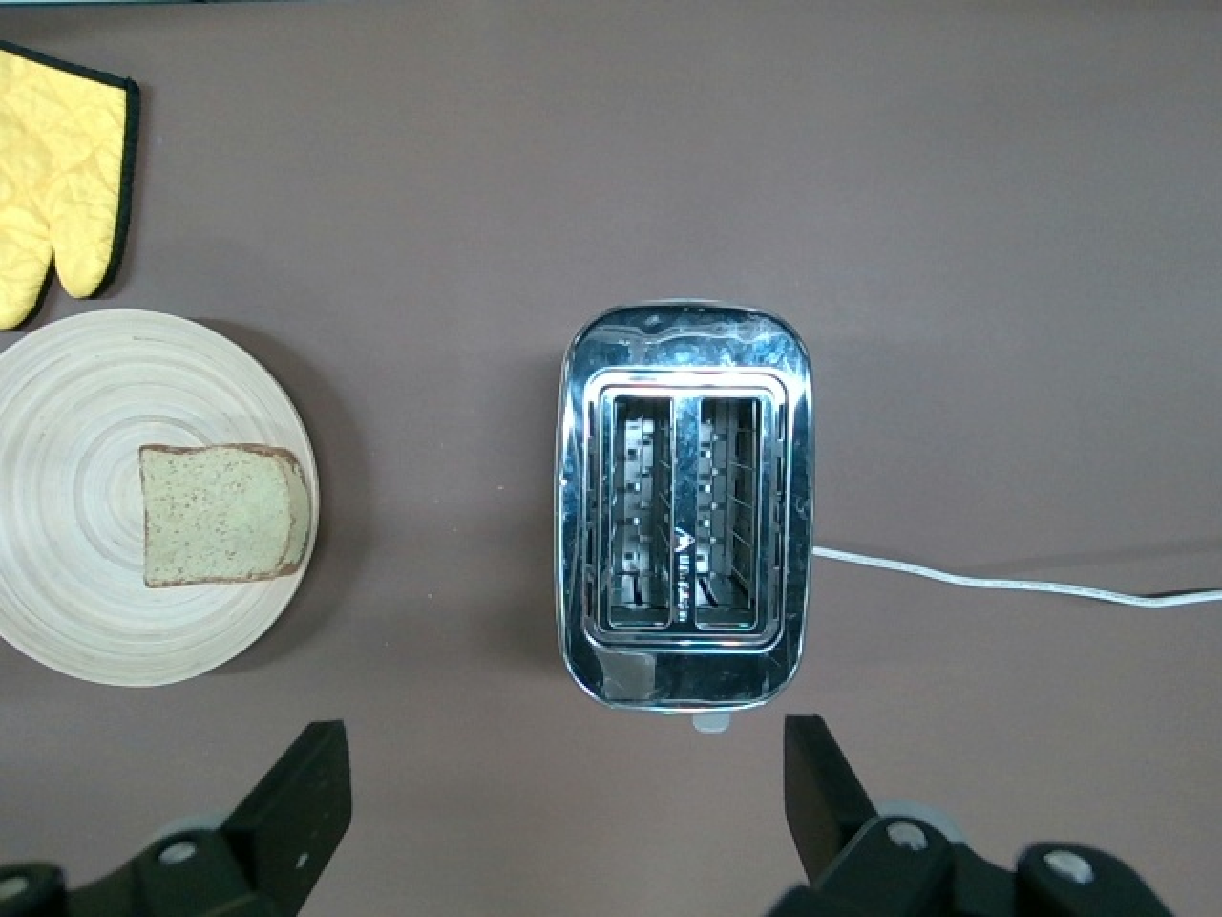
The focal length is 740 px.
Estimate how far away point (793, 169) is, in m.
0.61
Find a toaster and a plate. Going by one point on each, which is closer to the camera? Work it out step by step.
Toaster: at (688, 501), depth ≈ 44.0 cm
Plate: at (77, 409), depth ≈ 59.9 cm
Comparison: 44.0 < 59.9
Answer: toaster
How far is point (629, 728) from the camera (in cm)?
62.7
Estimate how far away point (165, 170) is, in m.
0.61
